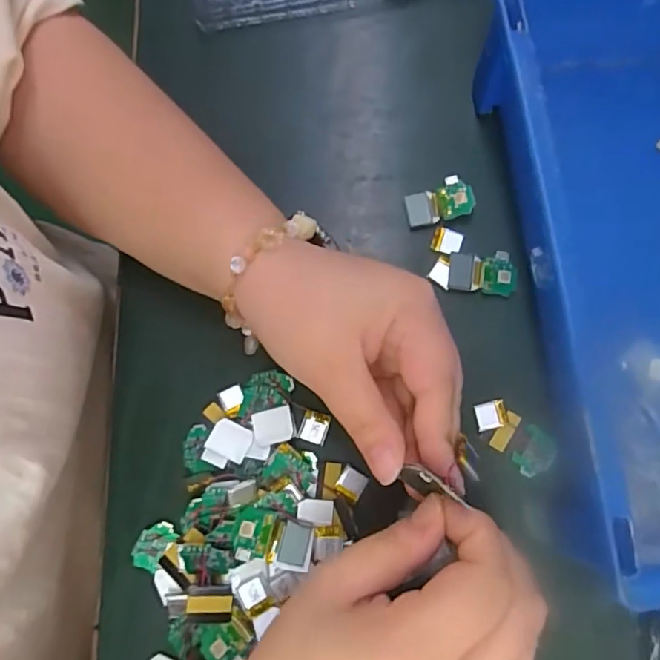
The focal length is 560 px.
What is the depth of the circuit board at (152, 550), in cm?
29.6
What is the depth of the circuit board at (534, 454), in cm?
29.9
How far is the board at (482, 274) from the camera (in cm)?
31.9
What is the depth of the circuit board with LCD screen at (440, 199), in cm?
32.8
